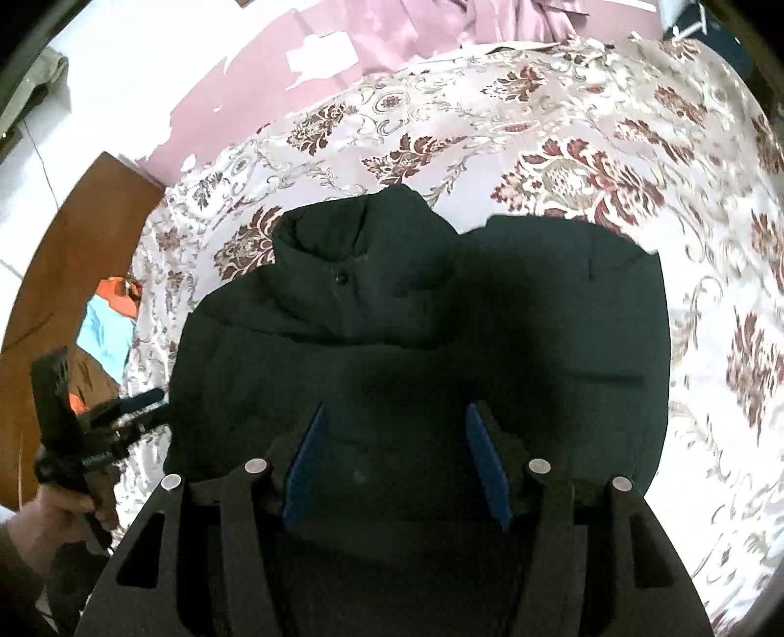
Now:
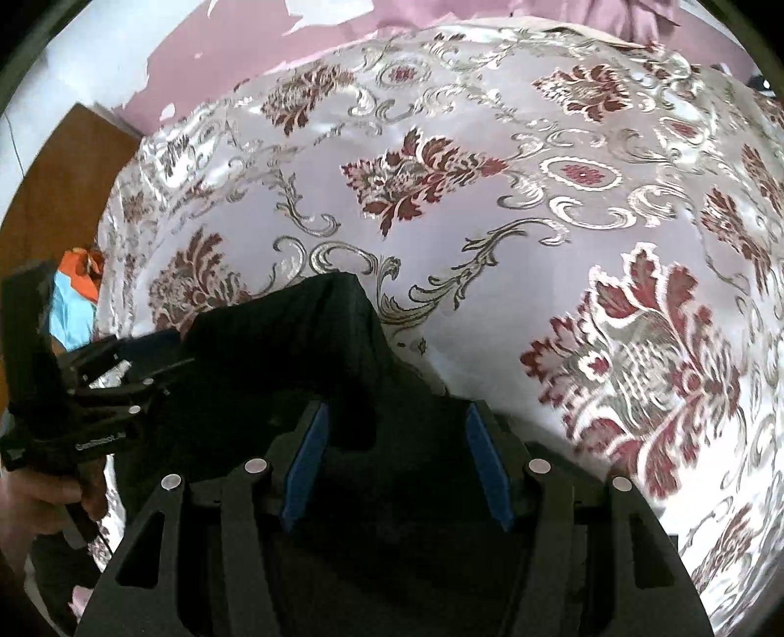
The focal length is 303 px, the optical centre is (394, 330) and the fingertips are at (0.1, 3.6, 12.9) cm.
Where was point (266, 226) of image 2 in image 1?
[315, 194]
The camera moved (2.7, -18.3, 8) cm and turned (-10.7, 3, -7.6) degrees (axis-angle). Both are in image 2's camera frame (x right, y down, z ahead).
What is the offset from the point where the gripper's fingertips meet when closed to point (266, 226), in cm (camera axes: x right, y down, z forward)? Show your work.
Match in image 1: (315, 194)
Lens distortion: too large to triangulate
Estimated depth ≈ 28.0 cm
Right of the camera ≈ -13.3 cm
Down from the camera ≈ -10.9 cm
Offset = (right, down, depth) − fingertips = (-13.3, -10.9, 28.0) − (0.1, 3.6, 12.9) = (-13.4, -14.5, 15.1) cm
Would the fingertips close on that exact spot? no
